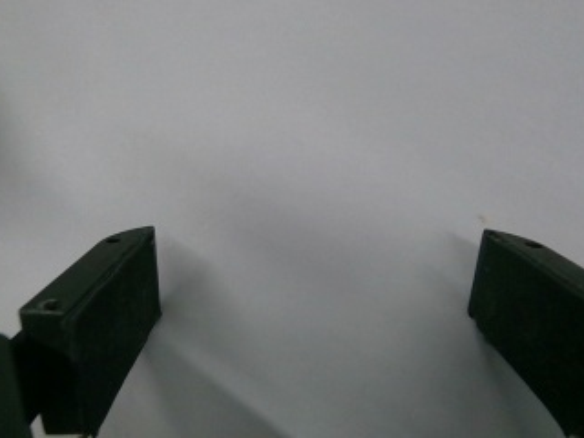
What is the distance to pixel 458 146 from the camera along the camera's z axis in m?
0.13

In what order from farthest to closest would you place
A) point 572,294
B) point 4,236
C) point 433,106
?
point 433,106 → point 4,236 → point 572,294

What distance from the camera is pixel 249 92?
0.446 feet

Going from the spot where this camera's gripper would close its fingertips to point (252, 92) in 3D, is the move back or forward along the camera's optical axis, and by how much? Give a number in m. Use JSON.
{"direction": "forward", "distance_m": 0.023}

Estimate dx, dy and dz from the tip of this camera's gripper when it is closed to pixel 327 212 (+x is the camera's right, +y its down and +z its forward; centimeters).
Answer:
(0.6, -1.0, 0.1)

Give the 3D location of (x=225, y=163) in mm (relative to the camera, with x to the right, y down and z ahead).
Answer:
(-21, -17, 121)

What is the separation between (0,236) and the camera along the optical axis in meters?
0.11

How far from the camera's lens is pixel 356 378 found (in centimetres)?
9.2

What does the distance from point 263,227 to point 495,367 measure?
0.07 metres

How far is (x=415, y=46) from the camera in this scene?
150mm

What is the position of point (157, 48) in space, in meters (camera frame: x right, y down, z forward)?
(-0.050, -0.064, 0.146)

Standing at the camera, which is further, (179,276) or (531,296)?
(179,276)

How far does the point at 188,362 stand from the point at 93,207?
2.11 inches

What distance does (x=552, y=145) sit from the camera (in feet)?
0.42

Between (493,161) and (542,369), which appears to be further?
(493,161)

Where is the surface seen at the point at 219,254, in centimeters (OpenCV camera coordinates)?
(-2.0, 1.0, 10.6)

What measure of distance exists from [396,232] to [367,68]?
0.218 feet

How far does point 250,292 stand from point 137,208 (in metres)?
0.04

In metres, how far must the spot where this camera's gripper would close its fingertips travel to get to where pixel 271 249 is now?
0.01

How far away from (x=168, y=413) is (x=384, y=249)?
6.7cm

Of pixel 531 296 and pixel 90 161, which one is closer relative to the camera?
pixel 531 296

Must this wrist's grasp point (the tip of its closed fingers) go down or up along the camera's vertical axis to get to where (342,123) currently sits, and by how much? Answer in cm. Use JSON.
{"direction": "up", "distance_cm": 4.0}

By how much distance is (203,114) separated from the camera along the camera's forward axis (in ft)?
0.43

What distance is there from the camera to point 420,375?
3.67 inches

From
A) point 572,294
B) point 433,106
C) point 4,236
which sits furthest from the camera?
point 433,106

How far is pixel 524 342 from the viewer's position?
72mm

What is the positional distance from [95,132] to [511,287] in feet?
0.41
